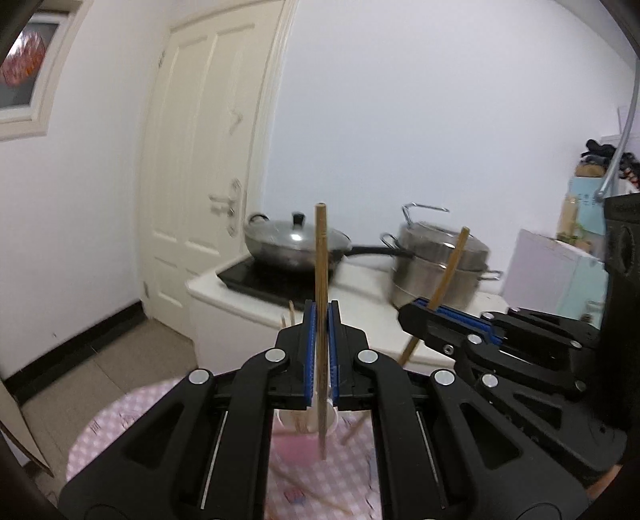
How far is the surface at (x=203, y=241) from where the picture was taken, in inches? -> About 45.2 in.
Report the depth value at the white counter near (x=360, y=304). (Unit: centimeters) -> I'd estimate 66.6 cm.
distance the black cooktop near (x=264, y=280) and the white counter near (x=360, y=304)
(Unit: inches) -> Somewhere around 10.6 in.
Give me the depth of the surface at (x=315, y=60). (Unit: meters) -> About 0.803 m from the camera.
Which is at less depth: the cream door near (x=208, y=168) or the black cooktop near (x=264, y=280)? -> Should be the black cooktop.
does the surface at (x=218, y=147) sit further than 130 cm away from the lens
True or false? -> False
